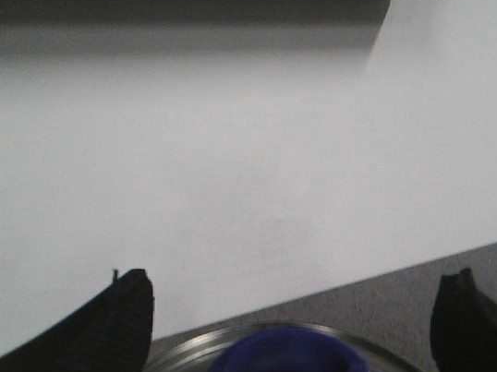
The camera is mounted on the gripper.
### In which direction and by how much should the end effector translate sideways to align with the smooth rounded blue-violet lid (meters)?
Left: 0.002 m

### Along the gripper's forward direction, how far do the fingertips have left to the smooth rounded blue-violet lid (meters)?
Roughly 0.034 m

